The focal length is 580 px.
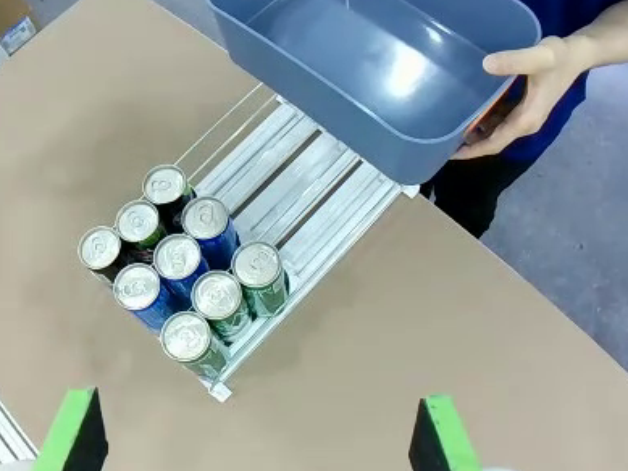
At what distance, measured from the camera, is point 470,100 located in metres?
0.560

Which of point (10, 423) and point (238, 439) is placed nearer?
point (238, 439)

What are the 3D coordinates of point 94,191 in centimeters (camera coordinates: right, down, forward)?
(-31.0, -6.4, 79.5)

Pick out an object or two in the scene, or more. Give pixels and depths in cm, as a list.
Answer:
- beverage cans [183, 270]: 60.1 cm
- blue-grey bin [380, 37]: 59.5 cm

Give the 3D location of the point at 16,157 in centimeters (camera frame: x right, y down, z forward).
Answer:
(-45.5, -12.4, 82.2)

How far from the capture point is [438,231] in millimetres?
757

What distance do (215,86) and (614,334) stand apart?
1.369 m

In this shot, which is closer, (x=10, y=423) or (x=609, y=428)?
(x=609, y=428)

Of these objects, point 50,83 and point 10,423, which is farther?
point 50,83

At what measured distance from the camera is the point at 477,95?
0.561m

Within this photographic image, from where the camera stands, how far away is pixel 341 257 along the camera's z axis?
0.746m

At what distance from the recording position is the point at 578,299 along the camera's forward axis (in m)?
1.621

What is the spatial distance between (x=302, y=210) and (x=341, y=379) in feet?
0.737

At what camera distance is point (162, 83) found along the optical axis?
861 millimetres

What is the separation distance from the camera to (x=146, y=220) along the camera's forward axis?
0.639 m

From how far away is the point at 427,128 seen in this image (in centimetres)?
55.4

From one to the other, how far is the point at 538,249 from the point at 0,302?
145.6cm

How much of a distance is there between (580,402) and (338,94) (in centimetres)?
49.2
